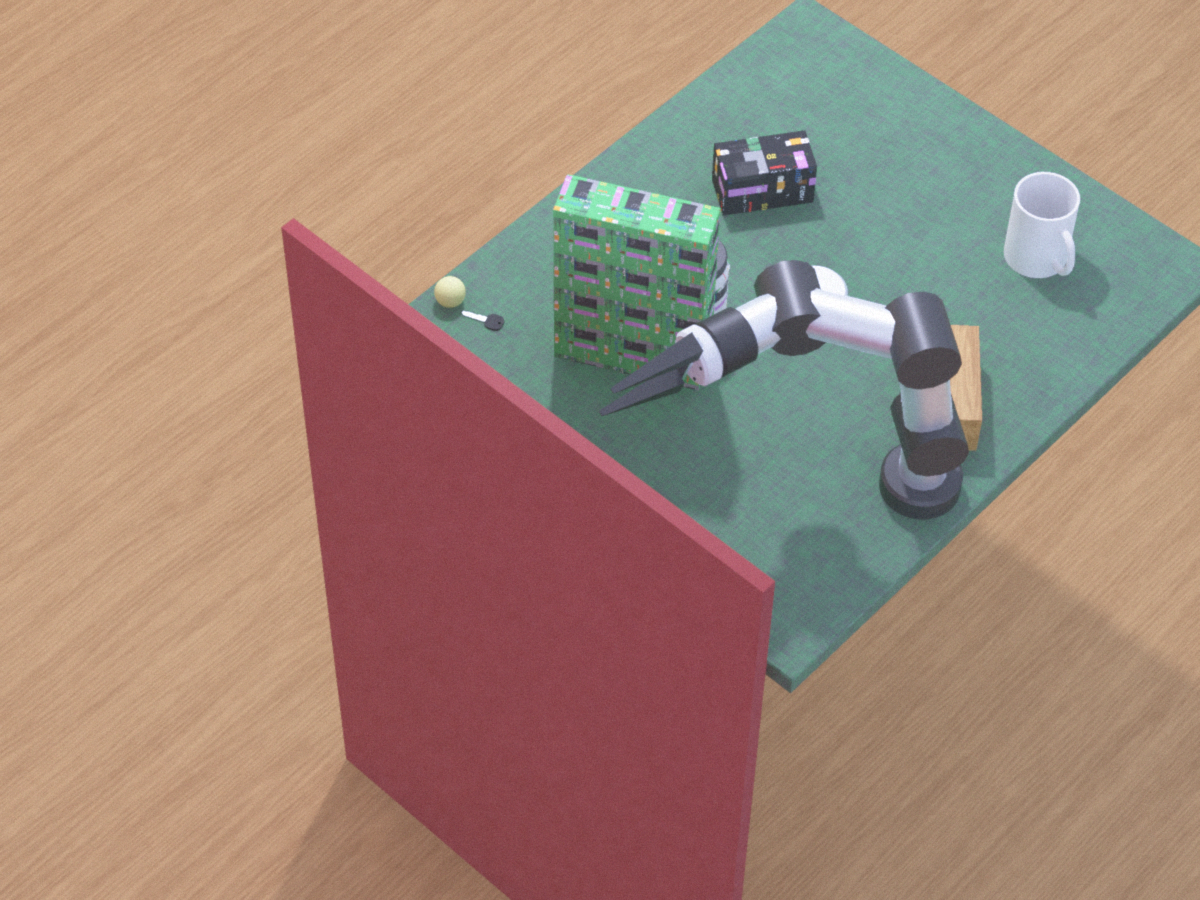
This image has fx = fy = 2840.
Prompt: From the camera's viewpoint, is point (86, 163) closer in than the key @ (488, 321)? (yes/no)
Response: no

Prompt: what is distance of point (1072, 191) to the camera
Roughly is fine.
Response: roughly 3.6 metres

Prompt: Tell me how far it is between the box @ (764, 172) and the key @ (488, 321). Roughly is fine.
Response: roughly 0.4 metres

